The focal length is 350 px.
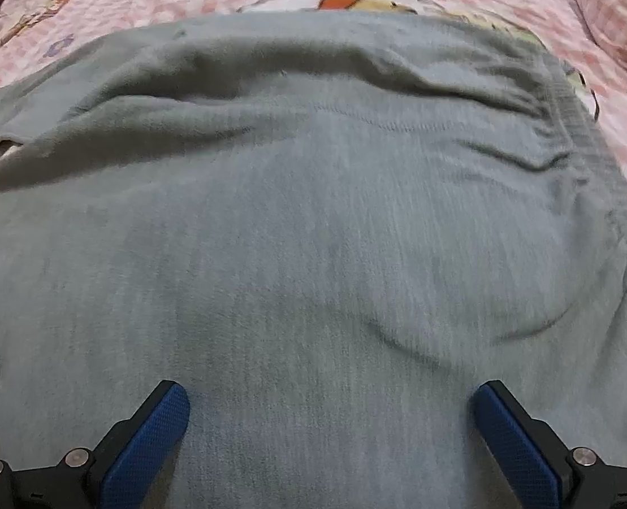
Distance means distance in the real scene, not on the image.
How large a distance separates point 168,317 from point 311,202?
6.7 cm

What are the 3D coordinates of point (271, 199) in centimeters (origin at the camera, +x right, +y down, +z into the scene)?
(-1.6, -2.2, 13.4)

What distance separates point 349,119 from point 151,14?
35.4 centimetres

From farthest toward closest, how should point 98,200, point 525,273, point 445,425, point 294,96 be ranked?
1. point 294,96
2. point 98,200
3. point 525,273
4. point 445,425

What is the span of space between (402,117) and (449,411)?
5.57 inches

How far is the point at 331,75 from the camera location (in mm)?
176

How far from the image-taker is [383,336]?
103 mm

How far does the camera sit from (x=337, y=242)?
121mm

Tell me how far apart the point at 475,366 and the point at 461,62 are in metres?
0.218

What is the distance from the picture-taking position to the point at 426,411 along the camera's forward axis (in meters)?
0.093

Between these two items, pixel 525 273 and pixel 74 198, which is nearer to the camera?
pixel 525 273

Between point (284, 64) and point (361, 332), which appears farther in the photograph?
point (284, 64)

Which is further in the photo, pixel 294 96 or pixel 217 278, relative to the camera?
pixel 294 96

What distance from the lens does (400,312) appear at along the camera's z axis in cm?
10.8

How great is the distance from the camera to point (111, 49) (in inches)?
9.26

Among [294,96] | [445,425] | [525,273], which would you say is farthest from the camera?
[294,96]

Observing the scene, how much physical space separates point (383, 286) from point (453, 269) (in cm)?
2.8

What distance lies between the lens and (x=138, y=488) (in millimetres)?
66

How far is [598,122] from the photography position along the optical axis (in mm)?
175

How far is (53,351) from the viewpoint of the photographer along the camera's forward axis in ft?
0.342

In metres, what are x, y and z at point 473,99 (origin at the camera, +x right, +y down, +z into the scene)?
(0.095, -0.097, 0.182)

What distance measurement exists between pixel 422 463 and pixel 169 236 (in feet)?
0.391

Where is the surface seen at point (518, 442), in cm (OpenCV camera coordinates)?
(5.3, 4.8, 6.9)
